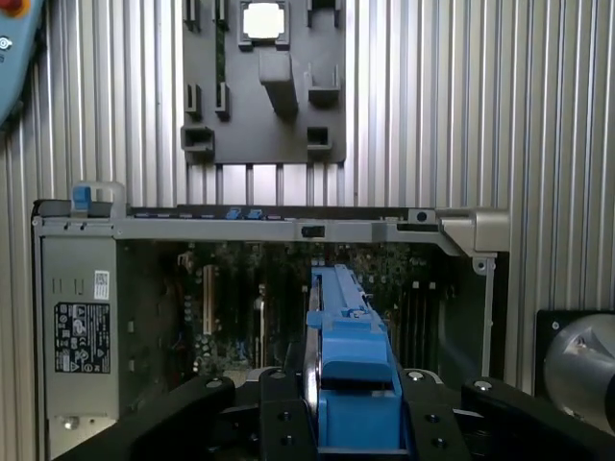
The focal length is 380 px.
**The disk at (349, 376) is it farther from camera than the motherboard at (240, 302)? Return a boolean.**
False

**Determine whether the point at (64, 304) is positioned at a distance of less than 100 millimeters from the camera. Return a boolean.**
False

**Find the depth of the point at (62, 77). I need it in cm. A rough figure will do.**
49 centimeters.

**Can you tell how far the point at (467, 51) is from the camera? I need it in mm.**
481 millimeters.

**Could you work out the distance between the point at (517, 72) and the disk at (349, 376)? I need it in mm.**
516 millimeters.

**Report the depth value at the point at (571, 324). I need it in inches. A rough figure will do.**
19 inches.

